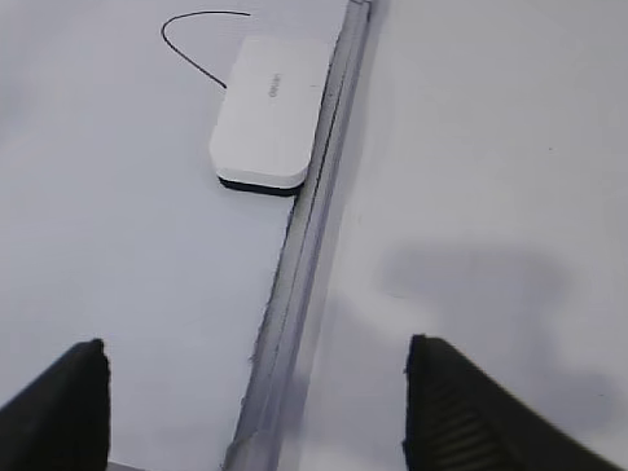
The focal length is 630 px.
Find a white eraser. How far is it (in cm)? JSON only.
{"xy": [266, 128], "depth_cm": 38.9}
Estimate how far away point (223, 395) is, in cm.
31.6
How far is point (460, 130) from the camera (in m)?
0.44
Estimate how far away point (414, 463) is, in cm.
11.5
